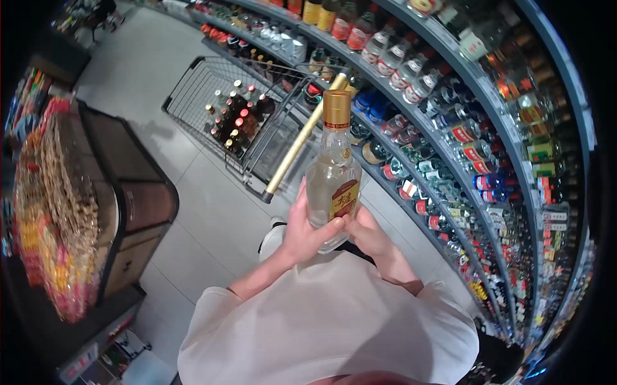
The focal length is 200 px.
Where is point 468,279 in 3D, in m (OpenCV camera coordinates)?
(1.603, 0.807, 1.234)

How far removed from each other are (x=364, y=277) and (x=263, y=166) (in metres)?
1.202

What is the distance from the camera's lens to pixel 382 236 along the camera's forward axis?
1.068 ft

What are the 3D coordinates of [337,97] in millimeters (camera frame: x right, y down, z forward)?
(41, -106, 195)

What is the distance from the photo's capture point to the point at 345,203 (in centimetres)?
28.3

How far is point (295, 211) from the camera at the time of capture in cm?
31.9

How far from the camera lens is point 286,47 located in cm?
84.7

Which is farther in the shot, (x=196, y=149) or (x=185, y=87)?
(x=196, y=149)

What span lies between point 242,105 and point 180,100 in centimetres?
38.3

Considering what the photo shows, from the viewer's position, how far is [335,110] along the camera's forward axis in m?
0.206

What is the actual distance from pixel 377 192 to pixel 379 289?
128.2 cm

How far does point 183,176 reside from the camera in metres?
1.387

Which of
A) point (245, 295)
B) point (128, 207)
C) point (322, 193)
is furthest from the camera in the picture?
point (128, 207)

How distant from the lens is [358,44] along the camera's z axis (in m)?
0.553

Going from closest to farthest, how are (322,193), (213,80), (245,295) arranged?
(322,193), (245,295), (213,80)

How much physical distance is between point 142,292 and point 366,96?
2561 mm

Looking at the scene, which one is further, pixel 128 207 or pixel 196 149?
pixel 196 149

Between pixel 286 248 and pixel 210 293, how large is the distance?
0.702 feet

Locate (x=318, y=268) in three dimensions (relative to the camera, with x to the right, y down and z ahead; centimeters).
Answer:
(3.8, 15.7, 39.7)

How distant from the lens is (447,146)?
62.2 centimetres

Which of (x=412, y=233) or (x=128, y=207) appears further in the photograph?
(x=412, y=233)

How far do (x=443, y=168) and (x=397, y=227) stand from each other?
79.8cm

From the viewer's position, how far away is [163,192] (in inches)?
49.21
